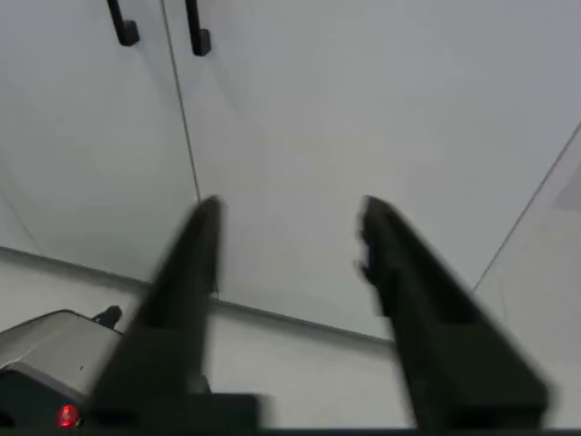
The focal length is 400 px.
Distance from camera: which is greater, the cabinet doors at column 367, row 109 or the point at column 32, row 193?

the point at column 32, row 193

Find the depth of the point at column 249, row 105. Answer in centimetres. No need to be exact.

42 cm

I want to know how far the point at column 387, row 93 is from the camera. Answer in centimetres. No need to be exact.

37 cm

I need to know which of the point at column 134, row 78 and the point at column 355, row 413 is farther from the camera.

the point at column 355, row 413

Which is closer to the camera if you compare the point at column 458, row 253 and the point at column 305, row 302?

the point at column 458, row 253

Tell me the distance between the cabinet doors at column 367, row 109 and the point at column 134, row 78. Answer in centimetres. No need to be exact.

26 cm

